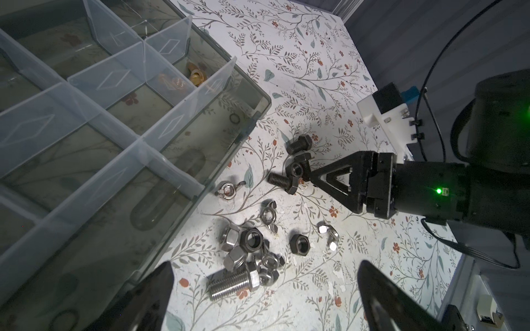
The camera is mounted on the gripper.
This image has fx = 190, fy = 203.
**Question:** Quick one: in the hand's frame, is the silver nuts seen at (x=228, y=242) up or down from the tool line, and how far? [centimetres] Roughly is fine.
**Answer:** The up/down offset of the silver nuts seen at (x=228, y=242) from the tool axis, in the gripper's frame, is 6 cm down.

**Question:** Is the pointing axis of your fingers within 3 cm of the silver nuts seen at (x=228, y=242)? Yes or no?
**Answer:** No

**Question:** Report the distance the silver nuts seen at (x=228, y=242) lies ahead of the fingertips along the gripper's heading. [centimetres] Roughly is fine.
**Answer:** The forward distance from the fingertips along the gripper's axis to the silver nuts seen at (x=228, y=242) is 7 cm.

